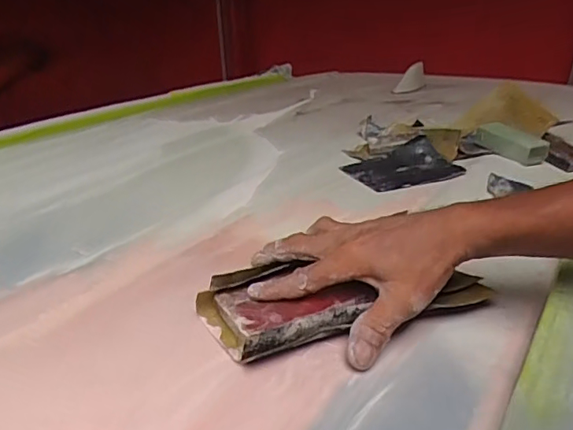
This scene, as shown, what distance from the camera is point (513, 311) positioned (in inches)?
18.23

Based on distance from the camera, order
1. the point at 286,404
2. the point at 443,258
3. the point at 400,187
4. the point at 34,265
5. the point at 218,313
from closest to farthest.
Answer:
the point at 286,404
the point at 443,258
the point at 218,313
the point at 34,265
the point at 400,187

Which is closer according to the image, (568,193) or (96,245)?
(568,193)

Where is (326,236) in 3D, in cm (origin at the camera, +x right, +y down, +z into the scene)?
(3.3, 1.8, 43.5)

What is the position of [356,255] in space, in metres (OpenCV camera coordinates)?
(0.053, 0.031, 0.398)

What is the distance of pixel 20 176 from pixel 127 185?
6.74 inches

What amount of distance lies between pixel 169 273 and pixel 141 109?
0.767 meters

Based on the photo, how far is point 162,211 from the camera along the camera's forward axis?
62.6cm

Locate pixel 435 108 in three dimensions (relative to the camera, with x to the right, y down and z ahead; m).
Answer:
(0.329, -0.235, 1.155)

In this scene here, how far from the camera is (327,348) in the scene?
39.6cm

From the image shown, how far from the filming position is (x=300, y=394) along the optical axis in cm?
35.6

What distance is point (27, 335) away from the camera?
0.426m

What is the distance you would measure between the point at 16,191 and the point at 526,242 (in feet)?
2.060

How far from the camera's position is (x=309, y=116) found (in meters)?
1.108

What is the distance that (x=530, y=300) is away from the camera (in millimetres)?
483

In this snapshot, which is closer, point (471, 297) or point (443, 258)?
point (443, 258)

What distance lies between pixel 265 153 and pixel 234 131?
15.9 centimetres

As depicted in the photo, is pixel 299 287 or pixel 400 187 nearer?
pixel 299 287

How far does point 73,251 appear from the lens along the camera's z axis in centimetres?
55.2

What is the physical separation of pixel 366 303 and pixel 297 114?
2.475 ft

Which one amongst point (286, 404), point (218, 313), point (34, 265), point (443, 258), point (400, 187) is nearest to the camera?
point (286, 404)

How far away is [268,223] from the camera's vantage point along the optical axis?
24.08 inches

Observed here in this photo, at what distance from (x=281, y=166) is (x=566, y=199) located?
447 mm
